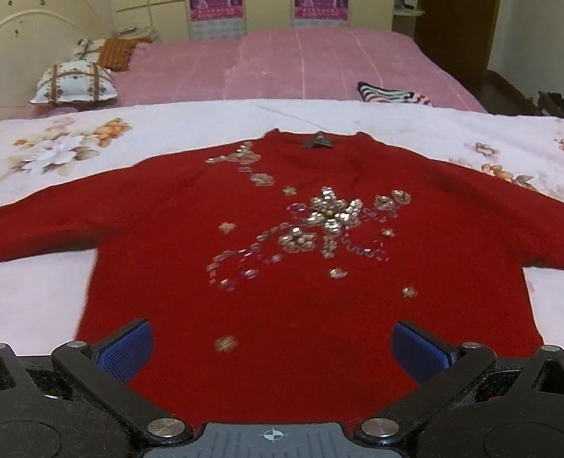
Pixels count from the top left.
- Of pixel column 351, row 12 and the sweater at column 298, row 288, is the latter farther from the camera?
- no
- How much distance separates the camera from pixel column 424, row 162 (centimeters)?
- 43.5 cm
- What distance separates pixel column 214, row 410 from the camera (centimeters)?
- 22.0 cm
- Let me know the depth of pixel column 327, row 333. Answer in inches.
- 10.4 in
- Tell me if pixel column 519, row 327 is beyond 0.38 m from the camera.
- no
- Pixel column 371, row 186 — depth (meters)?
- 0.401 m
